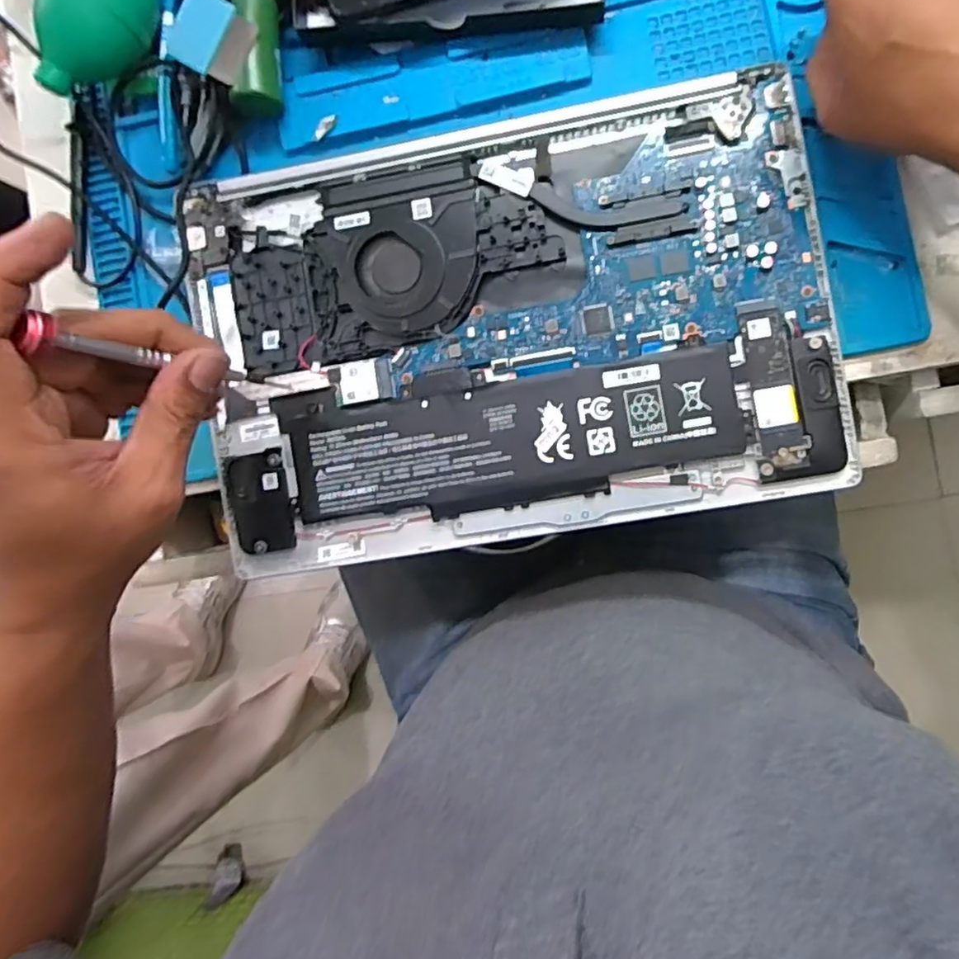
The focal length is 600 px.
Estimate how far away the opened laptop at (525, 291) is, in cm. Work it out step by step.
Edges: (210, 424), (836, 316)
Physical size: about 35.7 cm
Size in pixels = sqrt((836 - 210)^2 + (424 - 316)^2) = 635 px
Distance = focal length * physical size / size in pixels = 600 * 35.7 / 635 = 33.7 cm
